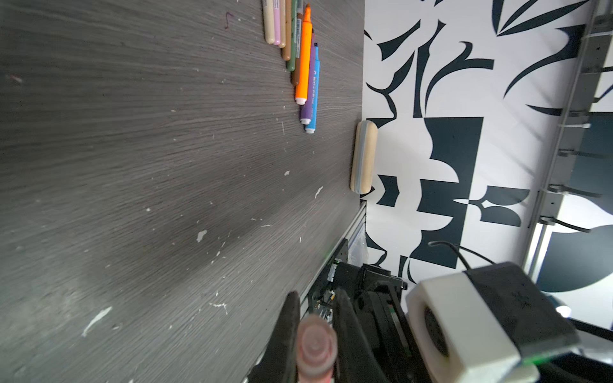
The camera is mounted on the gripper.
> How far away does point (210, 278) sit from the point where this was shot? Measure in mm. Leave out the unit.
202
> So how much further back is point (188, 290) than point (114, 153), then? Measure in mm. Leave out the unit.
53
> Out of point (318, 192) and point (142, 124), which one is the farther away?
point (318, 192)
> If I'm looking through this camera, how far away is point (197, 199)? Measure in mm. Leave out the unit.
183
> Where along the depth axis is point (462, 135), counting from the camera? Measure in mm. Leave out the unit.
562
